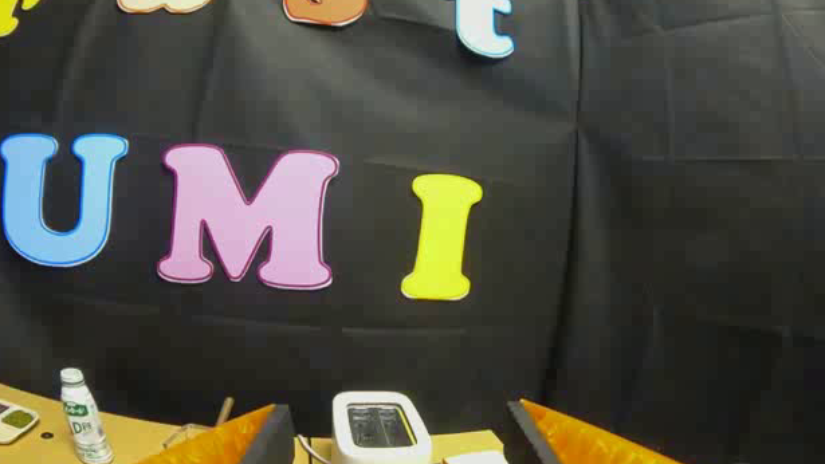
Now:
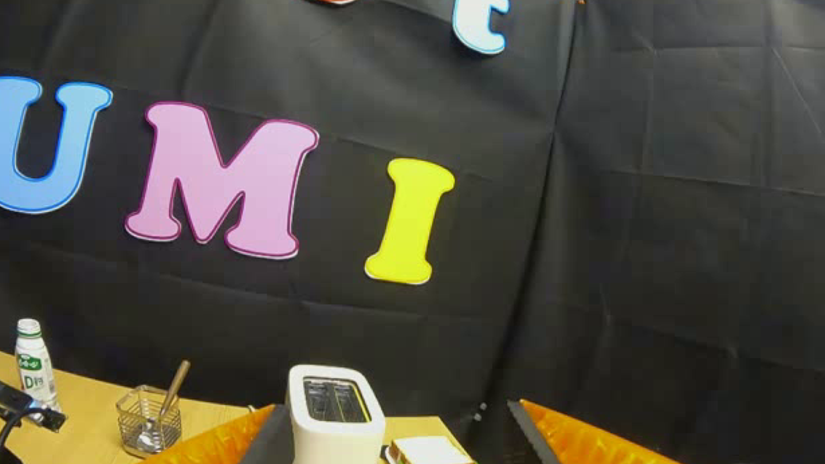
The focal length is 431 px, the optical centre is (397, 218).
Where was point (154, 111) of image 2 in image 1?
[172, 155]
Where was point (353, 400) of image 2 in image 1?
[399, 423]
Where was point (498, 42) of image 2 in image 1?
[506, 44]
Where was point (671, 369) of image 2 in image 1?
[723, 360]
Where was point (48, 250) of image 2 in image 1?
[86, 300]
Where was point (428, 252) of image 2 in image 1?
[464, 266]
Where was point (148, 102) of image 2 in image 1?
[164, 147]
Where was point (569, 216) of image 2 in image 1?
[603, 213]
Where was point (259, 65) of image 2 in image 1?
[269, 97]
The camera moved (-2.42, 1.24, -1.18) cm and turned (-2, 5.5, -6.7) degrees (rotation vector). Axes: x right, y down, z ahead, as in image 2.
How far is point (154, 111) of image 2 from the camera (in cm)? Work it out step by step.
Same point in image 1: (172, 155)
Lens distortion: too large to triangulate
Depth by eye: about 76.3 cm
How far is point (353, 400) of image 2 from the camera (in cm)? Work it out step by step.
Same point in image 1: (399, 423)
Lens distortion: too large to triangulate
Depth by eye: about 54.0 cm
